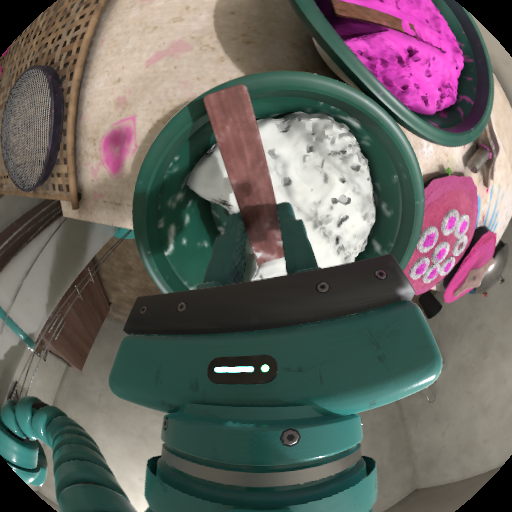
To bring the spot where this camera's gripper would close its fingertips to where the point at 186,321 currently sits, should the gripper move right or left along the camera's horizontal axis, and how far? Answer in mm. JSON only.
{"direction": "left", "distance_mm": 28}

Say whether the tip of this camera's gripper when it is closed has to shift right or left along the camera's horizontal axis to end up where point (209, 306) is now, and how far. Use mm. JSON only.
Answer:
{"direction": "left", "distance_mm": 20}

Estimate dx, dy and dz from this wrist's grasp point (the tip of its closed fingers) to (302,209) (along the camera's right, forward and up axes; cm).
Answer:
(5.3, 8.2, 2.8)

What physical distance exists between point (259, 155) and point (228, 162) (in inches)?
0.84

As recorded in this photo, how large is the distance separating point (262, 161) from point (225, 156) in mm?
25

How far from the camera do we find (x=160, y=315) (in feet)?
0.22

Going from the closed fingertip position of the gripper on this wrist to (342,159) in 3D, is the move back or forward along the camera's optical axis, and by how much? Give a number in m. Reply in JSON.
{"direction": "forward", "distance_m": 0.042}

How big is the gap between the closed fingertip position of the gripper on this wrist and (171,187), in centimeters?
12.2

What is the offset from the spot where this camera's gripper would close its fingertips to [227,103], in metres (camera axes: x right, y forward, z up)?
(-0.022, -0.055, 0.066)

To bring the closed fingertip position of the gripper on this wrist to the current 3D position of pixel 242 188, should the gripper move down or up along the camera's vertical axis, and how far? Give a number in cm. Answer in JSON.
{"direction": "up", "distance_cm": 1.8}

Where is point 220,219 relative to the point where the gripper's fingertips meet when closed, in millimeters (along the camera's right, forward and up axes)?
(-67, 189, 36)

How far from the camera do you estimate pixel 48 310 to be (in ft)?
1.35

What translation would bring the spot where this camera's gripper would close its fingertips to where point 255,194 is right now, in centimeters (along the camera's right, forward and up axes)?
(-0.5, -1.6, 1.4)

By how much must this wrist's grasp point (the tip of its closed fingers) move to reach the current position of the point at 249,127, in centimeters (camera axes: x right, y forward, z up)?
(-0.8, -4.5, 5.2)

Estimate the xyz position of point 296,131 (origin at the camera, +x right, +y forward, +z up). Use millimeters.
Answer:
(41, 169, 128)

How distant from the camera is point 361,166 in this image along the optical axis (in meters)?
0.19

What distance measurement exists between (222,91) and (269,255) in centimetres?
13.1

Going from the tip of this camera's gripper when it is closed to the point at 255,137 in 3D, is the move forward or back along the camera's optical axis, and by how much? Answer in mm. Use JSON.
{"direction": "back", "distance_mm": 41}

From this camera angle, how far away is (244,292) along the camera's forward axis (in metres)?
0.07

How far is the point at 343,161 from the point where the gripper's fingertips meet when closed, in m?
0.13
